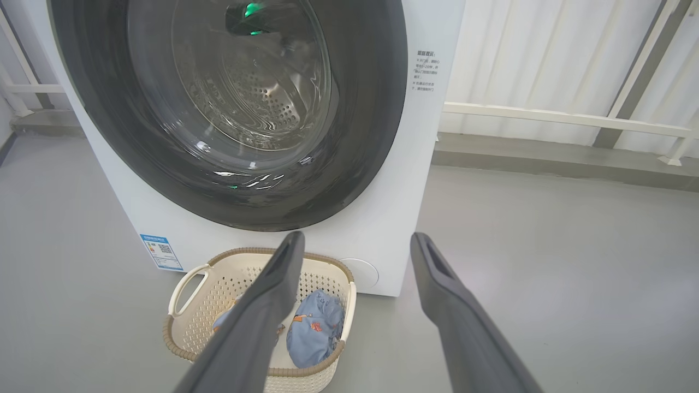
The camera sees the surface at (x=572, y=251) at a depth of 785 mm.
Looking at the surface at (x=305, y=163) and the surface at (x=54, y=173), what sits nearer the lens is the surface at (x=305, y=163).
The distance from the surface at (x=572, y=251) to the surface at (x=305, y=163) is 845 mm.
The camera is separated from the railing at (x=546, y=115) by 1179 mm.
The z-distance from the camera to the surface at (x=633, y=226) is 885 mm.
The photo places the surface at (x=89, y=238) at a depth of 771 mm.
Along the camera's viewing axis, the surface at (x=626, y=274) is 711 mm out.
